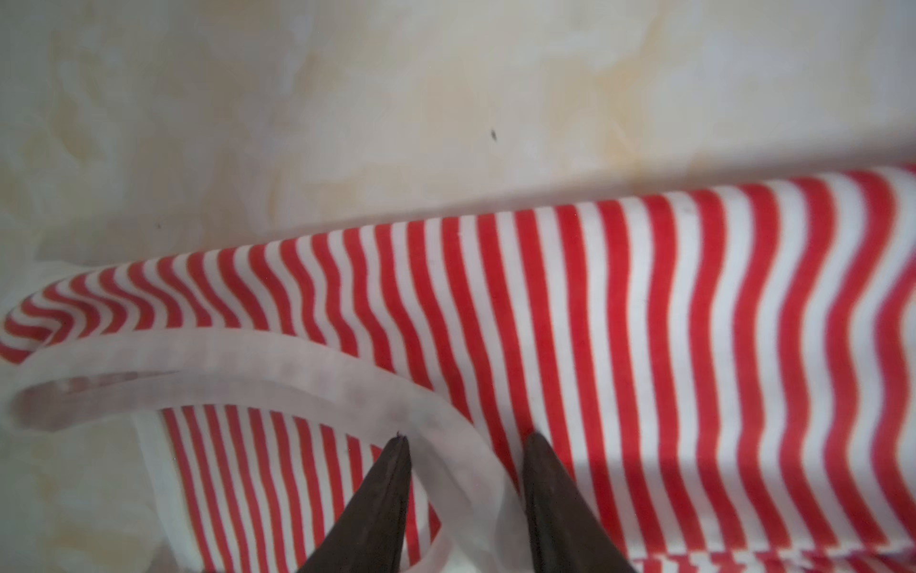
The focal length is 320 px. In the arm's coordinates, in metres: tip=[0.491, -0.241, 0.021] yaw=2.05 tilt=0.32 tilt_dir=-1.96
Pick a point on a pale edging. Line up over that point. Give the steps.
Pale edging: pixel (277, 354)
Spot straight below the gripper: (458, 462)
Error right in the image: about -0.058 m
Error up in the image: about 0.027 m
Image right, in the arm's axes = (cos(yaw), sin(yaw)) = (cos(2.05), sin(2.05)) = (-0.461, 0.887)
Image up, in the arm's axes = (-sin(yaw), cos(yaw)) = (-0.887, -0.461)
Move = error right * image right + error up * image up = -0.058 * (-0.461, 0.887) + 0.027 * (-0.887, -0.461) = (0.003, -0.064) m
Target = tip + move = (0.491, -0.241) + (0.003, -0.064) = (0.494, -0.305) m
Distance to move = sqrt(0.003^2 + (-0.064)^2) = 0.064 m
Lined up to begin with (within 0.02 m)? 0.064 >= 0.02, so no
